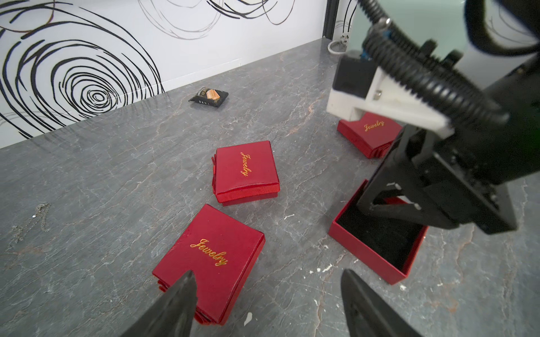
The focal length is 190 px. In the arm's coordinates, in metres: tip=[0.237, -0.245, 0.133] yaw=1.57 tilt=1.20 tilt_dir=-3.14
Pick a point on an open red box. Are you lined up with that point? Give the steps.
Open red box: pixel (362, 257)
Going straight down, the gripper lands at: (270, 314)
Offset right in the picture ≈ 0.105 m
Offset up in the picture ≈ 0.048 m
Picture right, in the arm's axes = (cos(yaw), sin(yaw)) = (cos(1.57), sin(1.57)) = (0.001, 1.000)
Picture up, in the arm's axes = (-sin(yaw), cos(yaw)) = (-1.000, 0.001)
Move = offset right * picture right + offset up * picture up = 0.105 * (0.001, 1.000) + 0.048 * (-1.000, 0.001) = (-0.048, 0.105) m
Target = tip + move = (0.237, -0.245) + (-0.048, 0.105) = (0.189, -0.140) m
Distance to move = sqrt((-0.048)^2 + 0.105^2) = 0.115 m
Lined up (within 0.02 m)? 0.115 >= 0.02, so no
